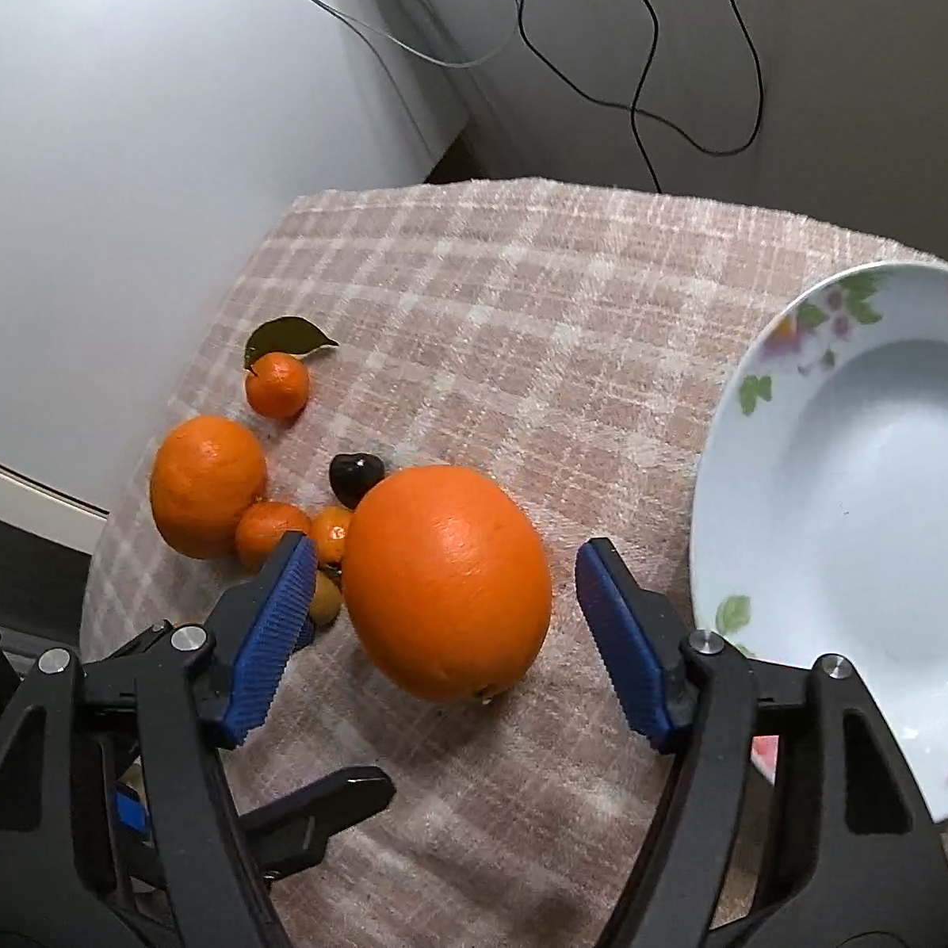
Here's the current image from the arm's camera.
With +z pointing forward from the camera, does the large orange at pixel [447, 581] have the lesser z coordinate compared with the round orange at pixel [209, 466]?
Yes.
To push the large orange at pixel [447, 581] away from the round orange at pixel [209, 466], which side of the large orange at pixel [447, 581] does my hand go on, left or right, from the camera's view?
Left.
Would someone who claims the round orange at pixel [209, 466] lies left of the image centre be mistaken?
No.
